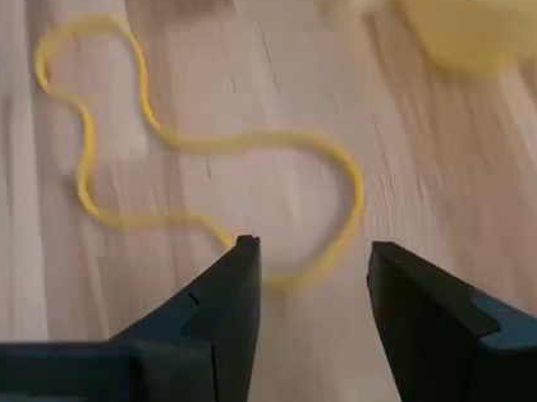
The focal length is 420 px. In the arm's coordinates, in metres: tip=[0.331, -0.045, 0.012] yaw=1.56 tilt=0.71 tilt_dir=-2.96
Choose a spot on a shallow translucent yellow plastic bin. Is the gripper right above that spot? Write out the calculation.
Shallow translucent yellow plastic bin: pixel (498, 5)
Going straight down, the gripper lands at: (326, 266)
Error right in the picture ~ 0.065 m
Error up in the picture ~ 0.091 m
Picture right, in the arm's axes = (cos(yaw), sin(yaw)) = (cos(1.56), sin(1.56)) = (0.011, 1.000)
Picture up, in the arm's axes = (-sin(yaw), cos(yaw)) = (-1.000, 0.011)
Move = error right * picture right + error up * picture up = 0.065 * (0.011, 1.000) + 0.091 * (-1.000, 0.011) = (-0.090, 0.066) m
New position = tip + move = (0.331, -0.045) + (-0.090, 0.066) = (0.241, 0.021) m
Distance to move = sqrt((-0.090)**2 + 0.066**2) = 0.112 m
Lined up (within 0.02 m)? 0.112 >= 0.02, so no
